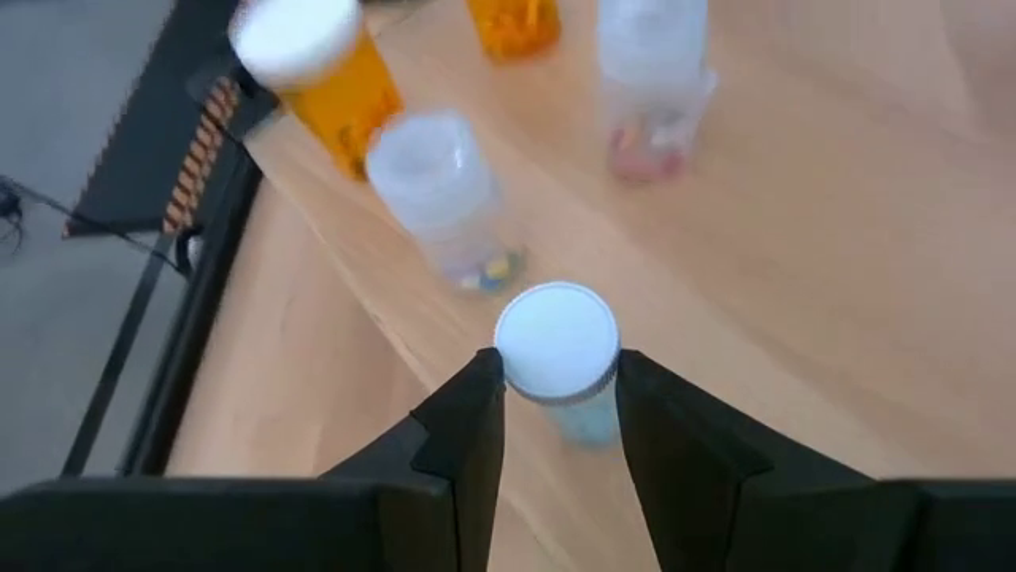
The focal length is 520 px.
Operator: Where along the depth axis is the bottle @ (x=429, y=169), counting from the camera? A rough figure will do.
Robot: 14 cm
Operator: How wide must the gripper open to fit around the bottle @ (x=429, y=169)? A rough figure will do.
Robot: 3 cm
